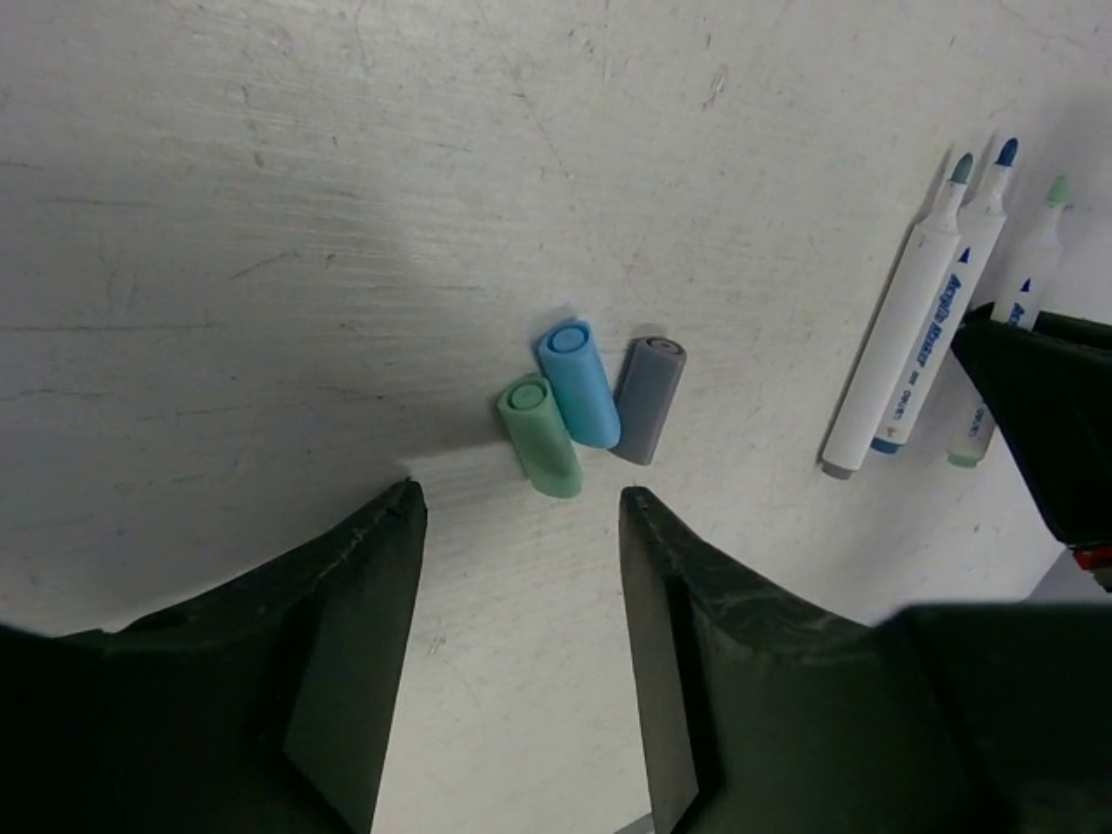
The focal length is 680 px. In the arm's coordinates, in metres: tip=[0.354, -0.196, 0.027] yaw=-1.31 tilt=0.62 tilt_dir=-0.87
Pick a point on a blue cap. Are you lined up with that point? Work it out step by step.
Blue cap: pixel (569, 357)
Where the gripper would land if it went straight down: (487, 465)
Gap right in the picture ≈ 0.016 m
Gap up in the picture ≈ 0.029 m
Picture right, in the arm's axes = (cos(yaw), sin(yaw)) = (cos(-1.31), sin(-1.31)) = (0.258, -0.966)
Picture up, in the arm's axes = (-sin(yaw), cos(yaw)) = (0.966, 0.258)
Move = gap right × picture right + gap up × picture up = 0.016 × (0.258, -0.966) + 0.029 × (0.966, 0.258) = (0.032, -0.008) m
Target = tip + move = (0.354, -0.196) + (0.032, -0.008) = (0.386, -0.204) m
Distance to move = √(0.032² + (-0.008)²) = 0.033 m
Lined up (within 0.02 m)? 0.033 ≥ 0.02, so no
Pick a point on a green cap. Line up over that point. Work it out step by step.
Green cap: pixel (527, 407)
Where the gripper would land if it went straight down: (487, 465)
Gap right in the picture ≈ 0.007 m
Gap up in the picture ≈ 0.019 m
Picture right, in the arm's axes = (cos(yaw), sin(yaw)) = (cos(-1.31), sin(-1.31)) = (0.258, -0.966)
Picture up, in the arm's axes = (-sin(yaw), cos(yaw)) = (0.966, 0.258)
Move = gap right × picture right + gap up × picture up = 0.007 × (0.258, -0.966) + 0.019 × (0.966, 0.258) = (0.020, -0.002) m
Target = tip + move = (0.354, -0.196) + (0.020, -0.002) = (0.374, -0.198) m
Distance to move = √(0.020² + (-0.002)²) = 0.02010 m
Lined up before moving (within 0.02 m)? 0.02010 ≥ 0.02, so no
